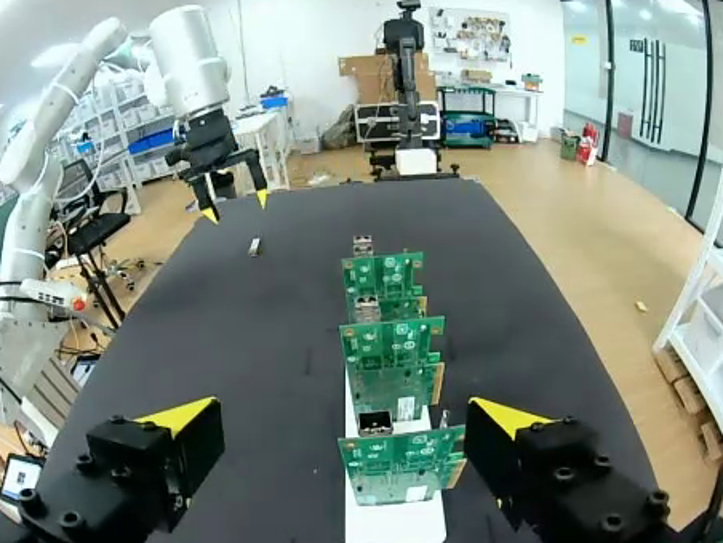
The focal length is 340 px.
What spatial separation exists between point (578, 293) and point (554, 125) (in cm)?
364.1

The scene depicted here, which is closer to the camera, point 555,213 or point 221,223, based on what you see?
point 221,223

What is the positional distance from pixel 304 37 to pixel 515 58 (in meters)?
2.650

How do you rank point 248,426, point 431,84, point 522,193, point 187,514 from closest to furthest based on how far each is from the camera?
point 187,514 < point 248,426 < point 522,193 < point 431,84

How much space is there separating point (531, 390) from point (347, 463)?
236 millimetres

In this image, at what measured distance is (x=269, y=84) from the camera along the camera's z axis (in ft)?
11.472

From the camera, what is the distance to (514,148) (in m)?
3.605

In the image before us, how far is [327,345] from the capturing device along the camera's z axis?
391 millimetres

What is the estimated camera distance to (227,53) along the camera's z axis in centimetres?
323.2

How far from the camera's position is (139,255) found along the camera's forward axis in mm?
2318

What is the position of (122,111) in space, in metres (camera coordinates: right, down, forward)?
(-3.178, -2.194, 3.313)

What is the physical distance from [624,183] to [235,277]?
3802 millimetres

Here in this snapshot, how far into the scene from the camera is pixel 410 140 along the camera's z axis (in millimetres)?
2132

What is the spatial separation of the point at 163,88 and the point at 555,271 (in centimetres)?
186.9

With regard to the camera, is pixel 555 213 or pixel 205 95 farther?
pixel 555 213

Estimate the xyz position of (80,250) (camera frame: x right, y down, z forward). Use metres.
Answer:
(-1.506, -0.132, 1.353)

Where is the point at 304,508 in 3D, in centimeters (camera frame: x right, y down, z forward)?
(-4.7, 19.7, 22.9)

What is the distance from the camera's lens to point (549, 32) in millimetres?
3148

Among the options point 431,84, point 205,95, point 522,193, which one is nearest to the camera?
point 205,95

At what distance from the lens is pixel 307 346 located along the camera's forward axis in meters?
0.390

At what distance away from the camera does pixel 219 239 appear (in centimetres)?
65.2

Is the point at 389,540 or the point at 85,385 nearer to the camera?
the point at 389,540

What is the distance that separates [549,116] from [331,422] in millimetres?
4976
